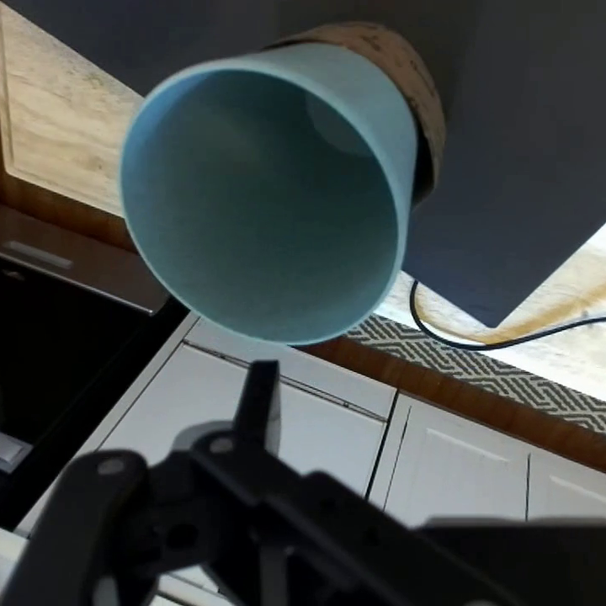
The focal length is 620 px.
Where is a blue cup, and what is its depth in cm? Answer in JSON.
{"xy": [269, 152], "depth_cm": 24.8}
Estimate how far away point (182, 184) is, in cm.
20.9
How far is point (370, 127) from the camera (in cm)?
15.7
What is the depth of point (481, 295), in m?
0.317
